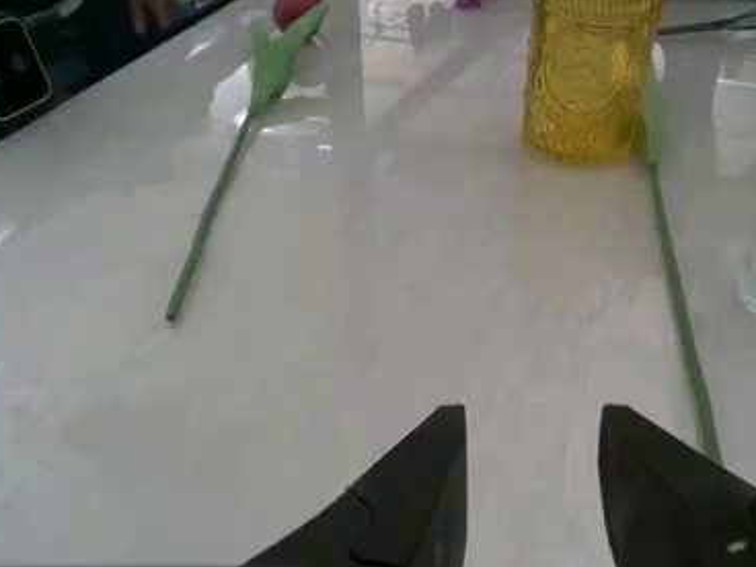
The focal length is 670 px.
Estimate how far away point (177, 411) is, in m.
0.220
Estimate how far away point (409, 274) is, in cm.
27.7
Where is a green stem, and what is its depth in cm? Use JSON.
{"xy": [243, 134], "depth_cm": 34.8}
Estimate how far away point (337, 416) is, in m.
0.222
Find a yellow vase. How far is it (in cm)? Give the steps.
Position in the image: (594, 21)
Endpoints: (531, 50), (649, 62)
Apparent span = sqrt((649 - 531)^2 + (62 - 50)^2) = 119 px
Physical span: about 6.0 cm
Depth = focal length * physical span / apparent span = 670 * 6.0 / 119 = 33.8 cm
